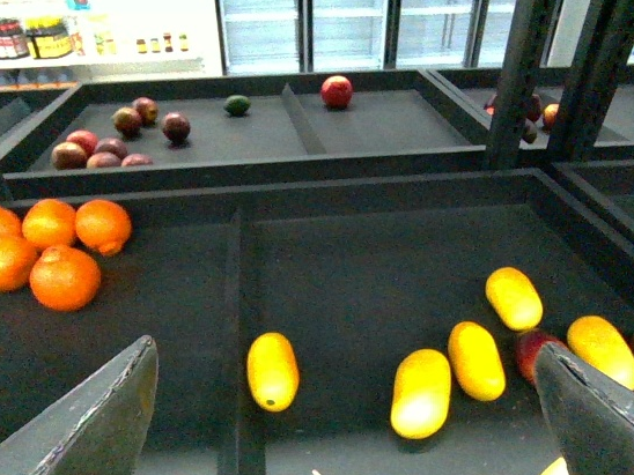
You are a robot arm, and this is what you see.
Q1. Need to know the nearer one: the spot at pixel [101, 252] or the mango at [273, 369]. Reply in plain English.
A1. Looking at the spot at pixel [101, 252] and the mango at [273, 369], the camera sits closer to the mango at [273, 369].

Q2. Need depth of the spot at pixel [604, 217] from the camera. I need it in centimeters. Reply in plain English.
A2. The spot at pixel [604, 217] has a depth from the camera of 81.1 centimeters.

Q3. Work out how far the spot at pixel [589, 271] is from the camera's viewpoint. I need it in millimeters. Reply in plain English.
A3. The spot at pixel [589, 271] lies at roughly 784 millimeters from the camera.

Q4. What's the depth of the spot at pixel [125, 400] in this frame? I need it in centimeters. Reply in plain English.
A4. Looking through the camera, the spot at pixel [125, 400] is about 8.1 centimeters away.

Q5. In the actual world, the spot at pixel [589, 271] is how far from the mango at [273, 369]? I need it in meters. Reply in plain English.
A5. distance from the spot at pixel [589, 271] to the mango at [273, 369] is roughly 0.575 meters

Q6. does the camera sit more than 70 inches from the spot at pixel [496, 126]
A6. no

